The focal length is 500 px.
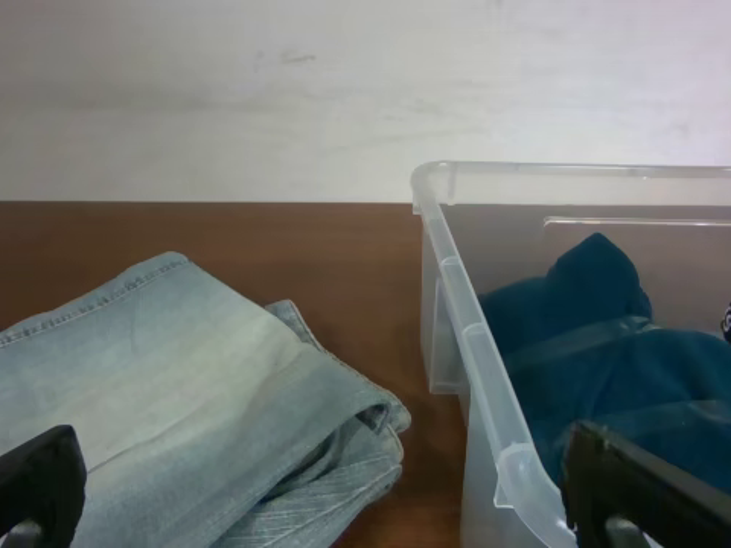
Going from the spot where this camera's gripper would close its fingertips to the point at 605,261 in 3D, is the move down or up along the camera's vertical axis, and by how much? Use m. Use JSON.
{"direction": "up", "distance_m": 0.042}

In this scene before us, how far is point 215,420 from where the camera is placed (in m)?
0.274

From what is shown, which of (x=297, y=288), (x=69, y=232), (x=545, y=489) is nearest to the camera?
(x=545, y=489)

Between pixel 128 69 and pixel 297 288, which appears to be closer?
pixel 297 288

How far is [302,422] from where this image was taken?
247 millimetres

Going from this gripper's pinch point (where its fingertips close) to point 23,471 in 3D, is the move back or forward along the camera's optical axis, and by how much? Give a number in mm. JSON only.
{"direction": "back", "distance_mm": 22}

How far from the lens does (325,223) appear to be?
561 mm

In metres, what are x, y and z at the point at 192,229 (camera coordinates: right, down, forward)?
(-0.192, -0.050, 0.536)

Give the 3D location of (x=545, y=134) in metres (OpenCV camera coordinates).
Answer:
(0.209, -0.163, 0.592)

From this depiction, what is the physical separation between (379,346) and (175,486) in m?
0.190

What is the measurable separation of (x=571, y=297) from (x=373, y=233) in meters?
0.270

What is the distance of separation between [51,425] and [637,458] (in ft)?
0.965

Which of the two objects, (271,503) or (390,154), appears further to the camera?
(390,154)

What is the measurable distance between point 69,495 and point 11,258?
489 millimetres

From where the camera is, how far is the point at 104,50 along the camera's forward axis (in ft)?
1.674

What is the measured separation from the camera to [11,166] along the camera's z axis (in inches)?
22.15

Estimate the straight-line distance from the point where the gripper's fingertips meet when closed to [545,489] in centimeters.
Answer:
7.3

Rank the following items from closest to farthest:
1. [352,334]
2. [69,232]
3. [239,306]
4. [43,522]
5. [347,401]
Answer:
[43,522]
[347,401]
[239,306]
[352,334]
[69,232]

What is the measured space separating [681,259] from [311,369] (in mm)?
294

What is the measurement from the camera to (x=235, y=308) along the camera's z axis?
1.115ft

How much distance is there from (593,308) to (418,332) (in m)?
0.140

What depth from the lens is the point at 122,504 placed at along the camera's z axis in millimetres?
220

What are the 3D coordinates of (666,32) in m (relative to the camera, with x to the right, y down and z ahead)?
(0.319, -0.257, 0.547)

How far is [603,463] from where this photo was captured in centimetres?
8.5

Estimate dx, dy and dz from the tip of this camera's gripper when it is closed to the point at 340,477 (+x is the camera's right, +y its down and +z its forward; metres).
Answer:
(-0.004, 0.059, 0.130)

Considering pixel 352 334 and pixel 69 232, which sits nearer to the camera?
pixel 352 334

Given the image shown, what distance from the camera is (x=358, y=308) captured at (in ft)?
1.391
